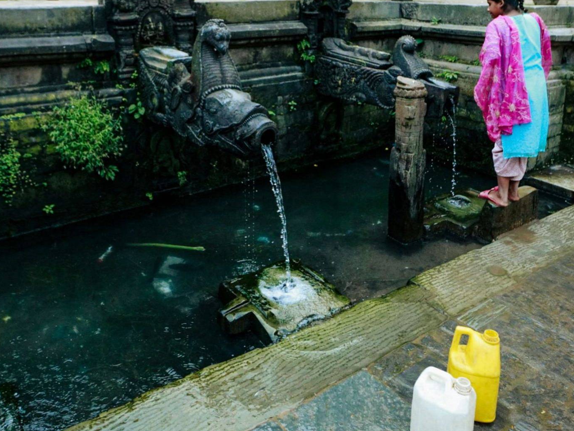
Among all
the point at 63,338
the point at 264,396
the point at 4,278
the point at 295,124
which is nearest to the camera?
the point at 264,396

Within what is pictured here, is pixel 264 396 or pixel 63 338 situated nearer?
pixel 264 396

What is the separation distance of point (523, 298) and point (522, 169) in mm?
1497

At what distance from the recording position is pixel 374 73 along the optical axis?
5915 mm

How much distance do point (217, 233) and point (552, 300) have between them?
313cm

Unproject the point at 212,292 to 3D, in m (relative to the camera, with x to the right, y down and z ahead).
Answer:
(-0.63, 0.65, 4.62)

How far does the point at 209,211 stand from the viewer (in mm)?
6135

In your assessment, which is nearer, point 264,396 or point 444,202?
point 264,396

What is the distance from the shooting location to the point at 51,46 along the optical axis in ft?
16.4

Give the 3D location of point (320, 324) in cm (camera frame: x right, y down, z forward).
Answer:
(22, 73, 373)

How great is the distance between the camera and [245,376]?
10.2 feet

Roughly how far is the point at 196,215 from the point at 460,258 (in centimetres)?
291

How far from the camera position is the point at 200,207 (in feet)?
20.4

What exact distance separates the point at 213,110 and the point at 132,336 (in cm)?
195

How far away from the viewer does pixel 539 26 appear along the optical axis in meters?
4.58

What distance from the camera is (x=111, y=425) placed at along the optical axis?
108 inches

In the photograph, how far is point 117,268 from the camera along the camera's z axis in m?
4.98

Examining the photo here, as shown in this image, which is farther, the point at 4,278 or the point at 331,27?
the point at 331,27

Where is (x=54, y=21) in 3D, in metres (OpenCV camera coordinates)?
(-2.26, -1.88, 5.09)

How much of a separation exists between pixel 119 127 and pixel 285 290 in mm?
2673

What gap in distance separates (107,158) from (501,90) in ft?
12.9

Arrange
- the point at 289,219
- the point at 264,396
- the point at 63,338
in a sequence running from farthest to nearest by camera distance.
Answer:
the point at 289,219 > the point at 63,338 > the point at 264,396

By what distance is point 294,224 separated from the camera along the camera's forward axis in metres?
5.79
